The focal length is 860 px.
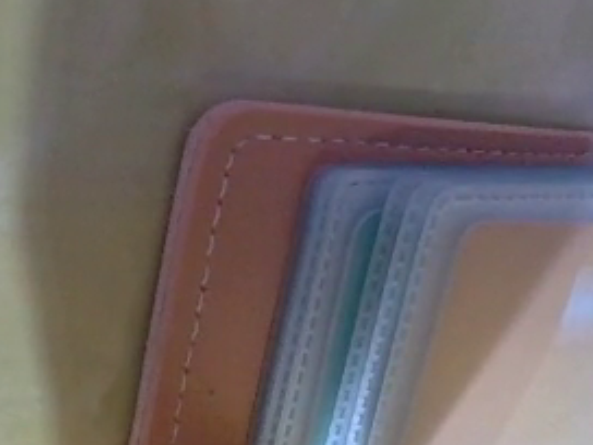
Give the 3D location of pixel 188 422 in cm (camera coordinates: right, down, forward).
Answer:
(-1.1, 2.1, 8.9)

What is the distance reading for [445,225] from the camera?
0.09 metres

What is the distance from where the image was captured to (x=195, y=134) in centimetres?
7.9

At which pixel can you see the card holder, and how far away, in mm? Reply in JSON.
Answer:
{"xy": [192, 310], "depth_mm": 84}

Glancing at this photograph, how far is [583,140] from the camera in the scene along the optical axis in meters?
0.12

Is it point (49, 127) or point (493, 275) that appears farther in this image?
point (493, 275)

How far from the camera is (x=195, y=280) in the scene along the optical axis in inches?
3.27

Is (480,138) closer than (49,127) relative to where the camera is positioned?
No

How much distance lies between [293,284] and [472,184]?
0.02m

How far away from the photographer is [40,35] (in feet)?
0.22

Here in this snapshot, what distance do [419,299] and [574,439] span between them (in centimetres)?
4.5

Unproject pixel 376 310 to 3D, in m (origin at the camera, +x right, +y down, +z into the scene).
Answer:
(0.008, 0.009, 0.092)

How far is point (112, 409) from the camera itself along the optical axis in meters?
0.09

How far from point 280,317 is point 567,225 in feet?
0.12

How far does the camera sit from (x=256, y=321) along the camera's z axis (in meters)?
0.09

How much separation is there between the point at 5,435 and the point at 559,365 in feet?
0.23

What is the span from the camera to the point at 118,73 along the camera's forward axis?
0.07m

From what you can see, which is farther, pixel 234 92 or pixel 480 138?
pixel 480 138
